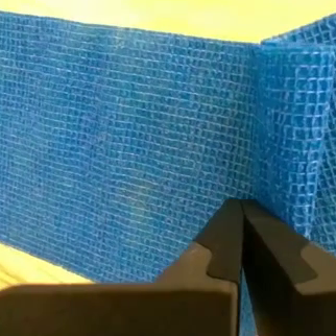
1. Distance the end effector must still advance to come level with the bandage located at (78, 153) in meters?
Approximately 0.031 meters.
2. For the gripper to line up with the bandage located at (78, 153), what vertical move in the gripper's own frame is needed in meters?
Up 0.009 meters.
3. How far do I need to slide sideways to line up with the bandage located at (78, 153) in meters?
Left 0.063 meters.
